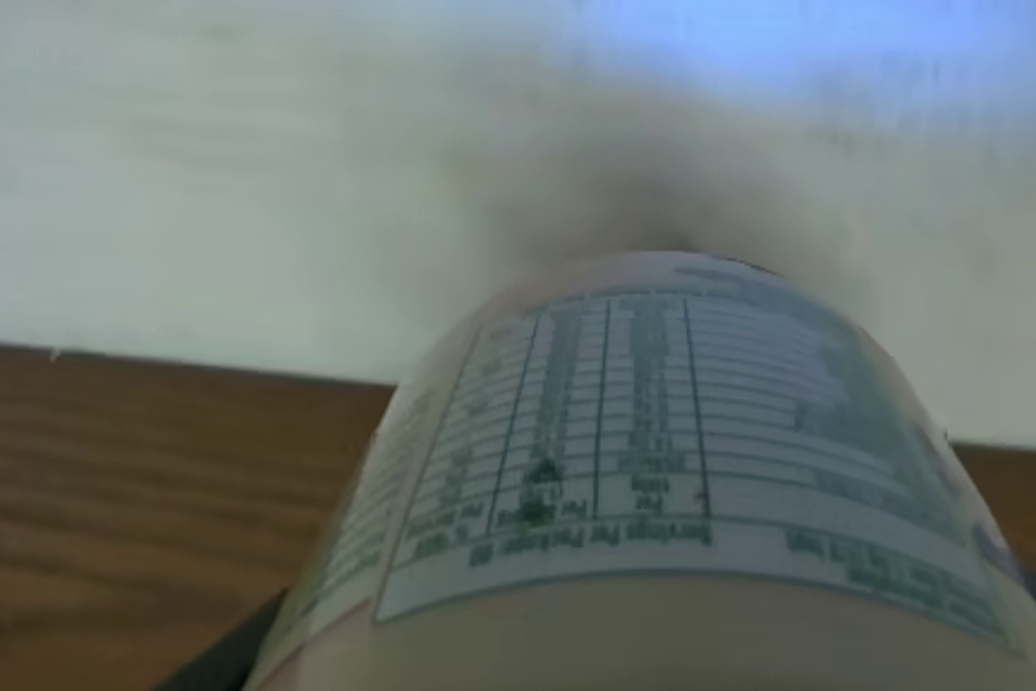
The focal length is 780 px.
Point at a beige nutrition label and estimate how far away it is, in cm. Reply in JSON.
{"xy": [675, 438], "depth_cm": 6.6}
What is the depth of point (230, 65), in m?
0.158
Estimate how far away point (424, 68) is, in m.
0.155
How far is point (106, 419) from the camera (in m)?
0.198
